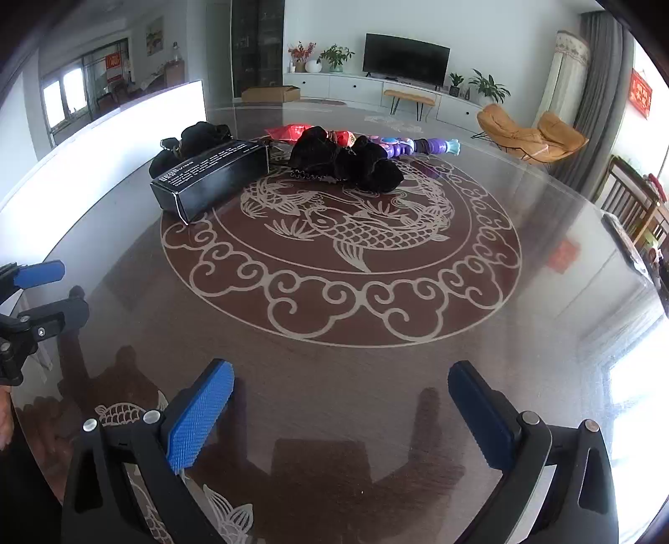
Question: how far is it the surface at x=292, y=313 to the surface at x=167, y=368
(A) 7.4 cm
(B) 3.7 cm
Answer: (A)

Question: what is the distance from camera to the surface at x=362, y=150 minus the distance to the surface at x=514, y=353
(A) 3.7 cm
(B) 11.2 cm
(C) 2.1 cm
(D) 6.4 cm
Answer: (D)

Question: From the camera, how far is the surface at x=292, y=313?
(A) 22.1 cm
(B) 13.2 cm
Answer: (B)

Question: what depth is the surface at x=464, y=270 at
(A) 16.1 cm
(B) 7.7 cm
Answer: (A)

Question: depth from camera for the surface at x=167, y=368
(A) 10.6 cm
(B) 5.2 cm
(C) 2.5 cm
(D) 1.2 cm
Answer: (A)

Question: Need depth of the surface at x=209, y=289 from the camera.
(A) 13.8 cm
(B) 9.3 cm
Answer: (A)

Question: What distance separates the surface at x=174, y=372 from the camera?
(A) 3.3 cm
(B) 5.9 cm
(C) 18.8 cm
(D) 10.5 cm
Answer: (D)

